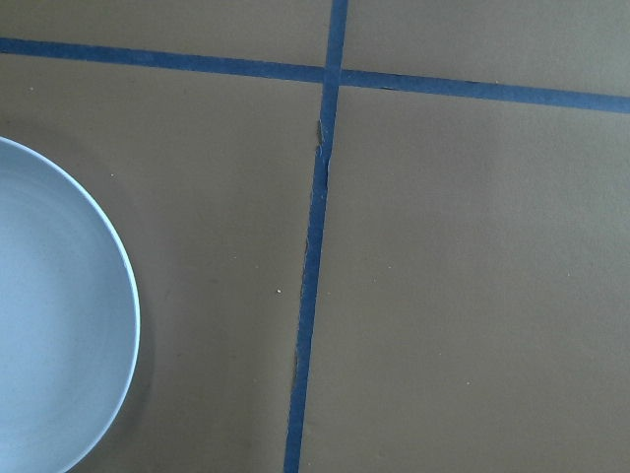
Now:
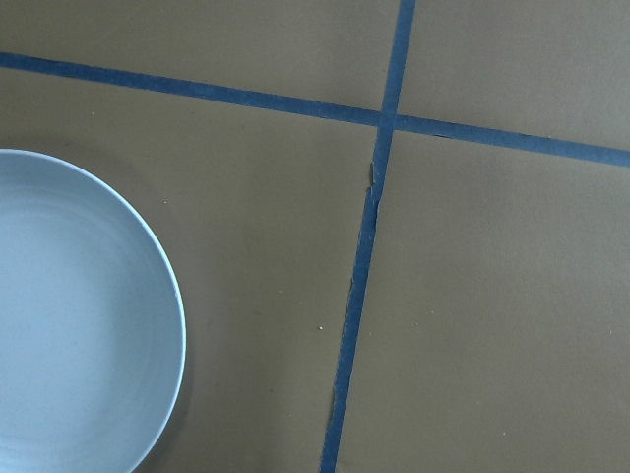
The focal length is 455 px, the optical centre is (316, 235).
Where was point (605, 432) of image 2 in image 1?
[569, 375]
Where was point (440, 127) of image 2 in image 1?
[386, 80]
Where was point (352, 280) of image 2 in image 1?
[308, 241]
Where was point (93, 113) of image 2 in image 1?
[31, 88]
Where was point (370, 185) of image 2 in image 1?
[319, 144]
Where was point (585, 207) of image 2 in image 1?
[536, 151]
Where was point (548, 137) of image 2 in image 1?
[495, 83]
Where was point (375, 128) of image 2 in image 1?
[320, 85]
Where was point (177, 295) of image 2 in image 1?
[129, 266]
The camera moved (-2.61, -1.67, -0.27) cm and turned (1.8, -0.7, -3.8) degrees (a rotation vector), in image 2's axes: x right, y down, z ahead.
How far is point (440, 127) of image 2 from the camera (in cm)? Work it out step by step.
In image 1: (386, 80)
Lens distortion: small
Without the rotation = (386, 80) rotated by (-1.8, 0.7, 3.8) degrees = (401, 101)
Shift in x = 401 - 440 = -39 px
Pixels from centre = 401 - 316 = 85 px
Depth = (focal length * move right - pixels from centre * move ahead) / shift = (455 * (-2.61) - 85 * (-0.27)) / (-39) = (-1187.55 - (-22.95)) / (-39) = -1164.6 / (-39) = 29.9 cm
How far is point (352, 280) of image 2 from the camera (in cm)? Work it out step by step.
In image 1: (308, 241)
Lens distortion: small
Without the rotation = (308, 241) rotated by (-1.8, 0.7, 3.8) degrees = (313, 255)
Shift in x = 313 - 352 = -39 px
Pixels from centre = 313 - 316 = -3 px
Depth = (focal length * move right - pixels from centre * move ahead) / shift = (455 * (-2.61) - (-3) * (-0.27)) / (-39) = (-1187.55 - 0.81) / (-39) = -1188.36 / (-39) = 30.5 cm
